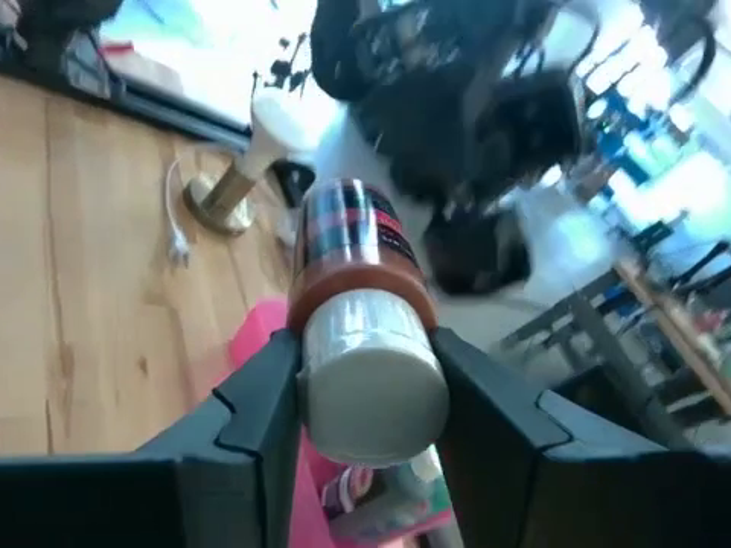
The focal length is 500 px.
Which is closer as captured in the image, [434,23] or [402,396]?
[402,396]

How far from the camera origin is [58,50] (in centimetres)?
54.3

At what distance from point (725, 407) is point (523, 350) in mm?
1088

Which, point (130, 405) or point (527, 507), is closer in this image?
point (527, 507)

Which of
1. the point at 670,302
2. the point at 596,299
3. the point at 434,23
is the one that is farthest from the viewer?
the point at 596,299

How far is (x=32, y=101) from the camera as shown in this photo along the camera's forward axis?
1.763ft

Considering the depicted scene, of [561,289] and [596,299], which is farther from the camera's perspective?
[561,289]

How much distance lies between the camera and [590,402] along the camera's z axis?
2593mm

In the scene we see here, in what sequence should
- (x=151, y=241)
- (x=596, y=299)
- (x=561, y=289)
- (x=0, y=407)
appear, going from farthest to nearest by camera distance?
(x=561, y=289) > (x=596, y=299) > (x=151, y=241) > (x=0, y=407)

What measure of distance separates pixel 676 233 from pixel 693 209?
258 mm

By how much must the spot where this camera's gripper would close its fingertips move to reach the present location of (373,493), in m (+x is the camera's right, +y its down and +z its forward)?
(0.004, 0.162, 0.298)

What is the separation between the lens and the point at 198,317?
52.2 cm

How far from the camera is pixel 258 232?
68.5 cm

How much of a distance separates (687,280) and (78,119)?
339.5 centimetres

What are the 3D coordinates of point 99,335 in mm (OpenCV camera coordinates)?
(-241, 56, 430)

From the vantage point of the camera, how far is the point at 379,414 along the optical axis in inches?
3.51

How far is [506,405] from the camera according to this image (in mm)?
74

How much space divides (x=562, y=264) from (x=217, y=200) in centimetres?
451.7

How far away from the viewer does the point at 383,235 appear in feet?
0.408

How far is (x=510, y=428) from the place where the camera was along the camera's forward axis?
7.1 cm

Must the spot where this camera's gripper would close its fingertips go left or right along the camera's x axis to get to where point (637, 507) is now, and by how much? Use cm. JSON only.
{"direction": "right", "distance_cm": 2.4}

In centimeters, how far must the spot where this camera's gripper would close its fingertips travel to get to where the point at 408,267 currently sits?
2.1

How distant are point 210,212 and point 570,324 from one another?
3.039 metres

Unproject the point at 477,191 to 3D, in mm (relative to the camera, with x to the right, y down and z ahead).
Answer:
(65, -49, 298)

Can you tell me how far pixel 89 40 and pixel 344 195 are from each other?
2.128 feet

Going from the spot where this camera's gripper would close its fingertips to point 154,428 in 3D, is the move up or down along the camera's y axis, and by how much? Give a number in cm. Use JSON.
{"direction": "down", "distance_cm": 11.6}

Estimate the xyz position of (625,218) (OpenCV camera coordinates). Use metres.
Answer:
(2.565, -0.555, 5.111)
